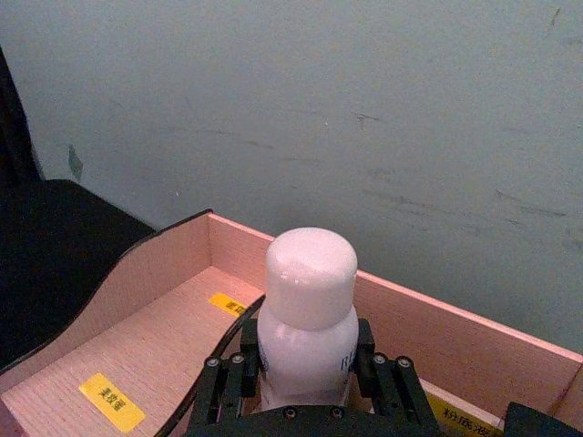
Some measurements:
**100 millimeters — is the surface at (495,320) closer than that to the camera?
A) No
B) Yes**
A) No

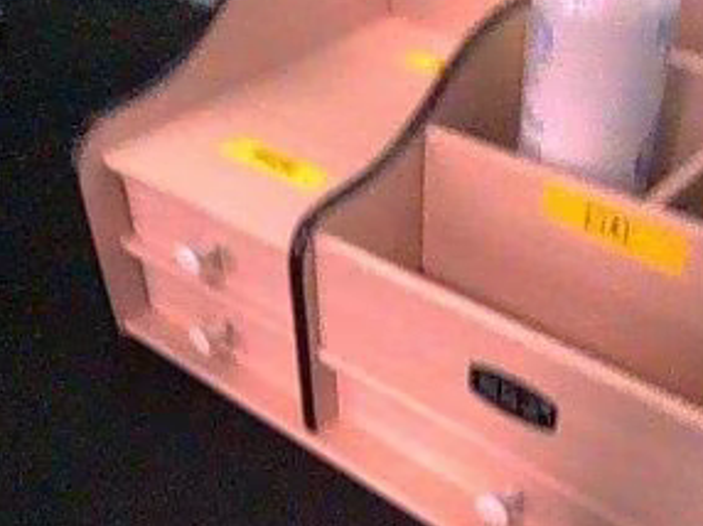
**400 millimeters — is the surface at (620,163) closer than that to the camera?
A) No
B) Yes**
B) Yes

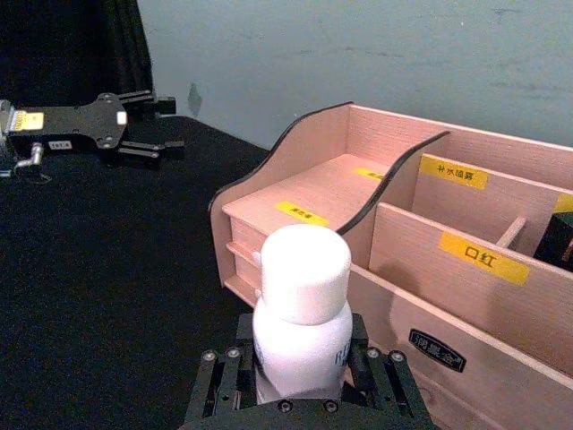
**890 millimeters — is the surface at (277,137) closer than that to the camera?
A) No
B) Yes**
B) Yes

